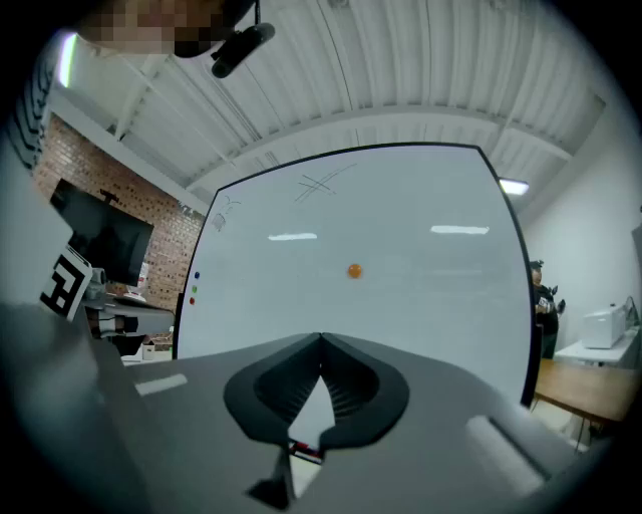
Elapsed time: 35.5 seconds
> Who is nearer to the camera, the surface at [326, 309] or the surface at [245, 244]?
the surface at [326, 309]
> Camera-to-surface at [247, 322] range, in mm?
378 mm
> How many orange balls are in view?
There is one orange ball.
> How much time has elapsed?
35.5 seconds
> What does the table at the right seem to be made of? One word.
Wood
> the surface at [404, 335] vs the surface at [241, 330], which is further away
the surface at [241, 330]
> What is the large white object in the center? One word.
Whiteboard
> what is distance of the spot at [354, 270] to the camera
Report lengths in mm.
345 mm
